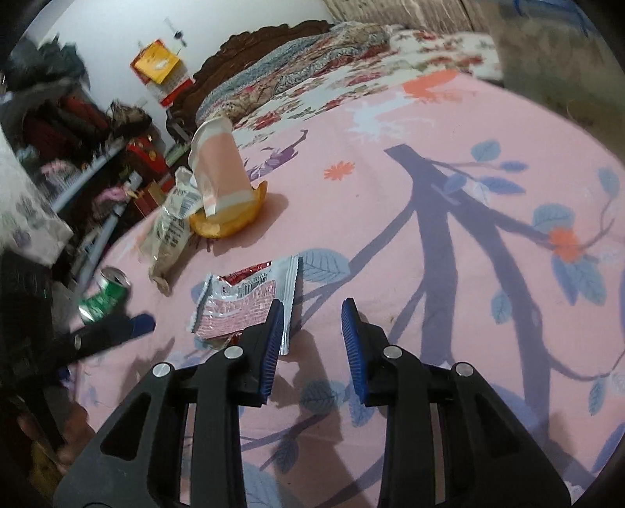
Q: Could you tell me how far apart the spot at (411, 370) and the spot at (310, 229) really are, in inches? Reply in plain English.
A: About 5.4 in apart.
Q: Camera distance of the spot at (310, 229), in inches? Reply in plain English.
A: About 7.4 in from the camera.
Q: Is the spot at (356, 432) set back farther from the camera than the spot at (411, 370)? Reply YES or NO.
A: YES
